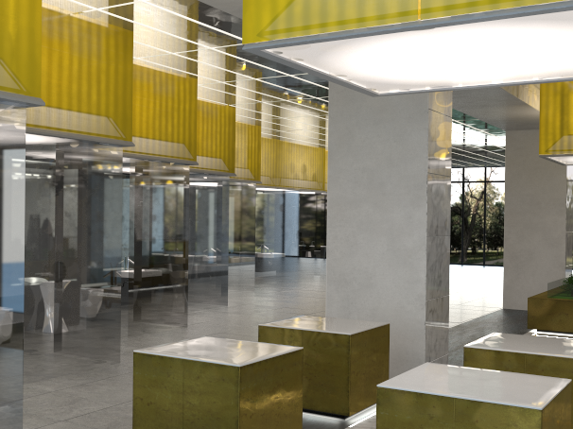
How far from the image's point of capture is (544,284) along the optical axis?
26.3 metres

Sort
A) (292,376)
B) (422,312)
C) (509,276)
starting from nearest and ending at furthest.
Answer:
(292,376) → (422,312) → (509,276)

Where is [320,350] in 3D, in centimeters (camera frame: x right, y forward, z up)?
(39, 1097, -177)

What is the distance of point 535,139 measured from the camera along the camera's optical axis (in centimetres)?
2648

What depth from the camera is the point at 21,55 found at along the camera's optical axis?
27.9 feet

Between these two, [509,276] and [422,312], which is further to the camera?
[509,276]

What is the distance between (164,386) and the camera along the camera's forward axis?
27.7 feet

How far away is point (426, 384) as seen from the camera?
7.70 metres

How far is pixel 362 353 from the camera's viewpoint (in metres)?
11.2

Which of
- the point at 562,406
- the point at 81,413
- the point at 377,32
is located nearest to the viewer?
the point at 377,32

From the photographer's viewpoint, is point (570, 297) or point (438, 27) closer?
point (438, 27)

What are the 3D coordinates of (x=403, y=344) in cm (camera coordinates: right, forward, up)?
(176, 1372, -207)

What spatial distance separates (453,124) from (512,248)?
16.7 feet

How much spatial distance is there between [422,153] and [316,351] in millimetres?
4173

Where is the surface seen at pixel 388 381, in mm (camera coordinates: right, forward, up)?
(865, 7721, -1505)

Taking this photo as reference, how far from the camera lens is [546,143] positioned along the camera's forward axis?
20607 millimetres

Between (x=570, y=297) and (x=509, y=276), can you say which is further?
(x=509, y=276)

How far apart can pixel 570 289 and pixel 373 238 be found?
28.9ft

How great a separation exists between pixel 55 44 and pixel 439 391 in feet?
26.2

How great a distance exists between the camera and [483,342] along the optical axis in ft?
34.8

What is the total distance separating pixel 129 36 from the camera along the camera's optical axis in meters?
14.0

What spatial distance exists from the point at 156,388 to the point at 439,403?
2852mm

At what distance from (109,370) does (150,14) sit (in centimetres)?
594
